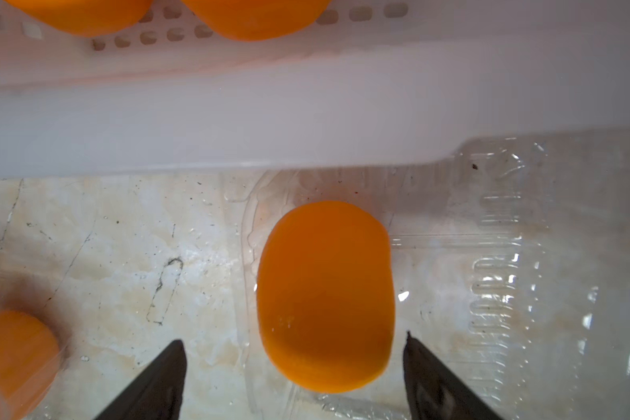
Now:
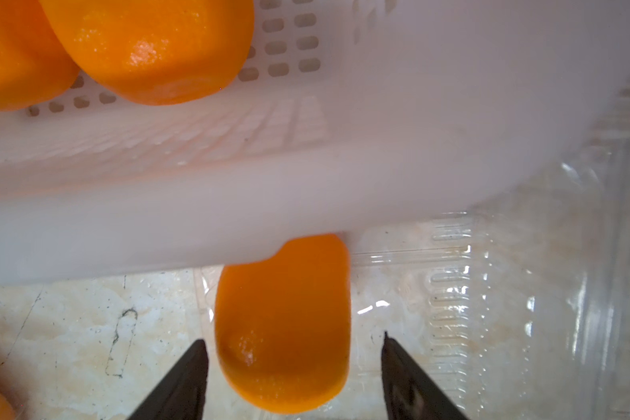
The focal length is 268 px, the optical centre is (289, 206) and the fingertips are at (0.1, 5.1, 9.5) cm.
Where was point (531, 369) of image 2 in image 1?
[586, 363]
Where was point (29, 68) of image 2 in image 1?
out of view
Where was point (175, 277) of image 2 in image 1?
[224, 230]
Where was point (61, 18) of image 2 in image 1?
out of view
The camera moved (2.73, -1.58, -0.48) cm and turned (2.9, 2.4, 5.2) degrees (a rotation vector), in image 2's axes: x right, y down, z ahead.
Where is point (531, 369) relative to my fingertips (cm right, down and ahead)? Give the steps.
Match in image 1: (586, 363)
Lens distortion: small
Without the rotation = (586, 363) rotated by (-2.9, -2.4, -5.2) degrees = (583, 347)
Parallax in x = 583 - 531 = 52 px
Pixels from centre = 583 - 289 = 294 px
Depth = (focal length * move right - pixels from centre * move ahead) / parallax = (268 * 2.73 - 294 * (-0.48)) / 52 = (731.64 - (-141.12)) / 52 = 872.76 / 52 = 16.8 cm
Right of the camera ~ 15.2 cm
Down from the camera ~ 9.6 cm
From the fingertips = (right, down, depth) - fingertips = (15.2, 9.6, 16.8) - (0.1, 5.1, 9.5) = (15.1, 4.5, 7.3) cm
Between the fingers? no
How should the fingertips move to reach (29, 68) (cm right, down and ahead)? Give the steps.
Match in image 1: out of view, so can't triangulate
Estimated depth ~ 11.0 cm
Right of the camera ~ -10.7 cm
Down from the camera ~ -5.3 cm
From the fingertips = (right, down, depth) - fingertips = (-10.7, -5.3, 11.0) - (0.1, 5.1, 9.5) = (-10.8, -10.4, 1.5) cm
Between the fingers? no
